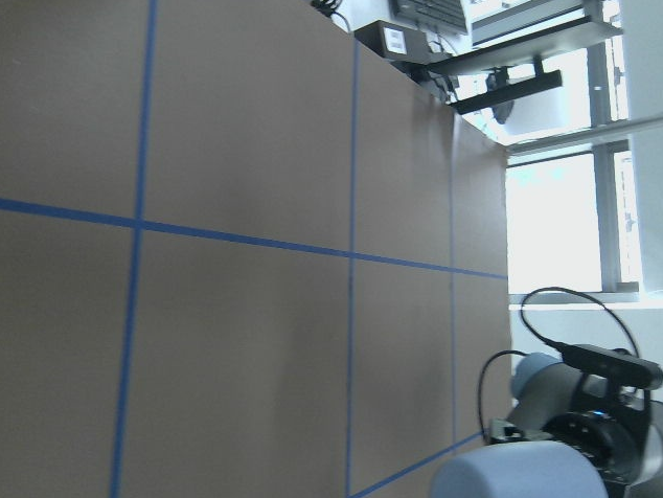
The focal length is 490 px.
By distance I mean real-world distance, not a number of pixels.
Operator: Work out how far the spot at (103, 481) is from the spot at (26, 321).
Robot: 17.0 centimetres
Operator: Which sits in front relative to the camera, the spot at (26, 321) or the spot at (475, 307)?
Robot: The spot at (26, 321)
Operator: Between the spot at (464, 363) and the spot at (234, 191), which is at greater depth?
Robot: The spot at (464, 363)
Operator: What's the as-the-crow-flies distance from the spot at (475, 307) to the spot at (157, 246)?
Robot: 76.9 centimetres
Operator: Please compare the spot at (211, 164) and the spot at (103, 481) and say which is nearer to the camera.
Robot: The spot at (103, 481)
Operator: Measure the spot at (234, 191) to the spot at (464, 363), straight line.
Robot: 66.7 centimetres
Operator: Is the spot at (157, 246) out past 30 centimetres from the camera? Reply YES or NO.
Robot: YES
